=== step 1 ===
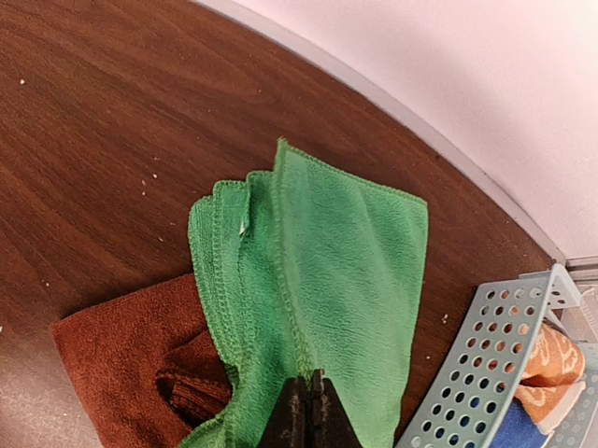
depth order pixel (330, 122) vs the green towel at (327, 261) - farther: pixel (330, 122)
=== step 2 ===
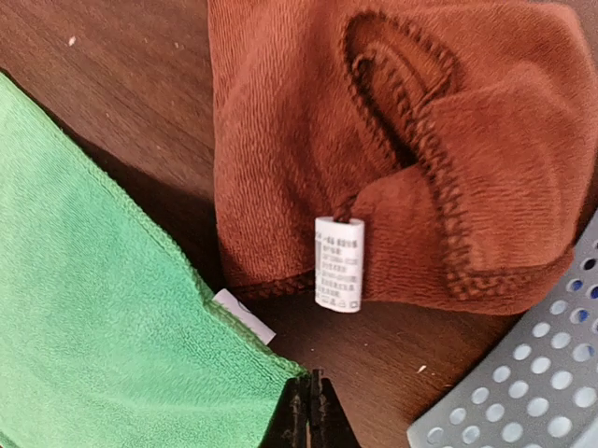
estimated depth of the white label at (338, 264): 8.1 centimeters
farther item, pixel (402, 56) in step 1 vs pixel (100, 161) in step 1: pixel (402, 56) in step 1
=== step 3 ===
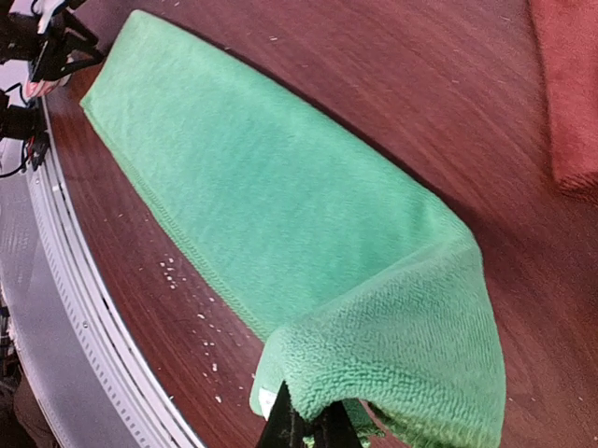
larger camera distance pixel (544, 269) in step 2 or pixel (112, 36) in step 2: pixel (112, 36) in step 2
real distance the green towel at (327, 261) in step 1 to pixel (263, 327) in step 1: 4.9 centimeters
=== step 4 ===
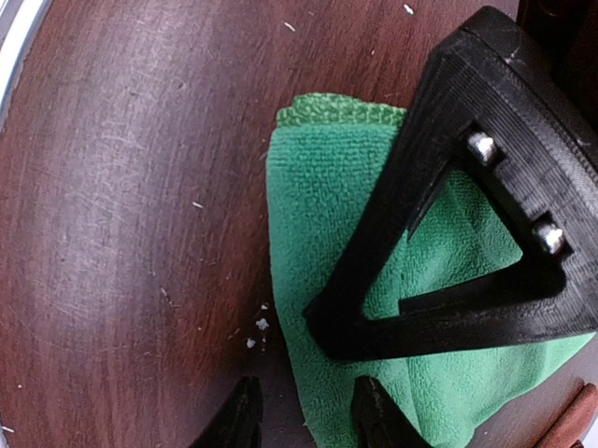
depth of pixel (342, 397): 8.8 centimeters
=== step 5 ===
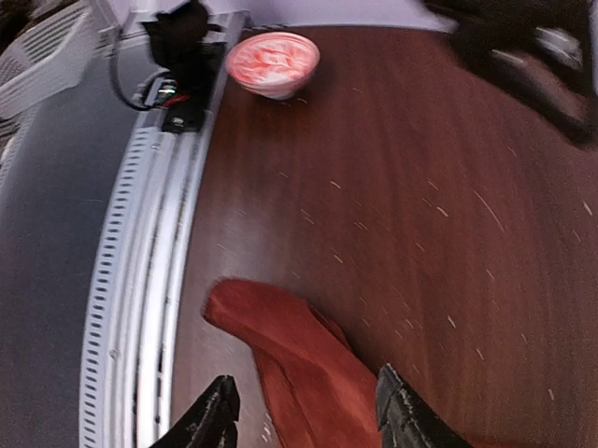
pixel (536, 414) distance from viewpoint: 23.0 centimeters
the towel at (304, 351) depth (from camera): 24.9 centimeters
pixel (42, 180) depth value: 41.2 centimeters
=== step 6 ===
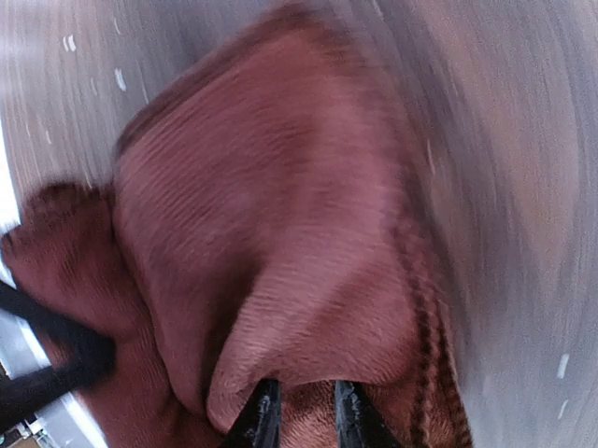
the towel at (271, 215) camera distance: 8.2 centimeters
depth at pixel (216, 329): 9.0 centimeters
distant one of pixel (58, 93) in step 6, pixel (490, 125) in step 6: pixel (58, 93) in step 6
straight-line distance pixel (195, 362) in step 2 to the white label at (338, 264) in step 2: 10.0 centimeters
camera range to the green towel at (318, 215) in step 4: 7.7 centimeters
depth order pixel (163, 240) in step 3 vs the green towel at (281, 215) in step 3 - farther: pixel (163, 240) in step 3
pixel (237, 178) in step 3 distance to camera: 23.0 centimeters
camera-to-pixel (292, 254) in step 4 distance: 8.3 centimeters
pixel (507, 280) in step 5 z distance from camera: 29.4 centimeters
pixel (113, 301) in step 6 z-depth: 9.6 centimeters
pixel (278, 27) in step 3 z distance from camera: 22.3 centimeters
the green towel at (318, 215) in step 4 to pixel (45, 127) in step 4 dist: 8.8 centimeters
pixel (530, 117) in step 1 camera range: 21.0 centimeters
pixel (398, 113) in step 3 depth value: 18.8 centimeters
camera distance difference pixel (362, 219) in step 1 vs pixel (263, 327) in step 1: 5.6 centimeters
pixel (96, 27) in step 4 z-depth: 7.2 centimeters
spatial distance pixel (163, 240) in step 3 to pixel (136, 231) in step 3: 4.2 centimeters
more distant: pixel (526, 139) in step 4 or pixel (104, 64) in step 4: pixel (104, 64) in step 4
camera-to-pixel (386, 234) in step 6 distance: 7.5 centimeters
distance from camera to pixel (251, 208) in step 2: 11.1 centimeters
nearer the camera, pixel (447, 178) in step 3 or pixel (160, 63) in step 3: pixel (447, 178) in step 3
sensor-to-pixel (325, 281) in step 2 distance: 8.5 centimeters
